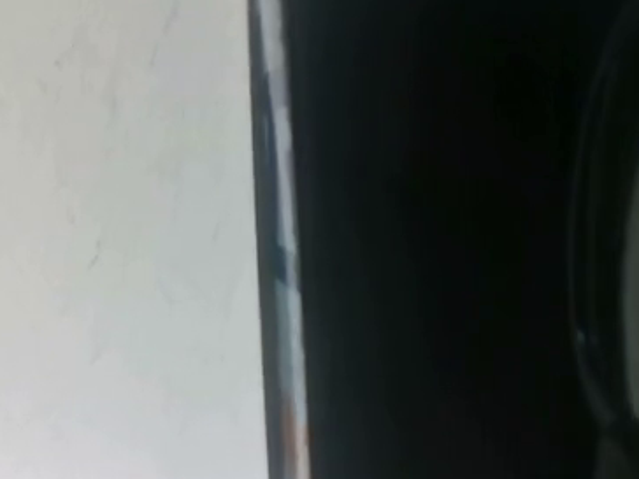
So is pixel 211,37 further from the camera than 30 centimetres, would you say? Answer yes or no.
No.
Camera-to-pixel 280,128 range in centimetres? A rough figure will do.
It's 21 centimetres away.
What's the camera's distance to pixel 443,130 in centimetres? A rough figure will do.
Roughly 21 centimetres from the viewpoint.
Determine whether pixel 357,269 is positioned at a distance of less than 13 centimetres from the camera. Answer yes or no.
No.
distance camera pixel 418,299
Measure in centimetres. A rough figure will do.
21 centimetres, roughly.
What's the range from the camera to pixel 353,453 in centimetres? A rough figure will do.
Roughly 22 centimetres from the viewpoint.
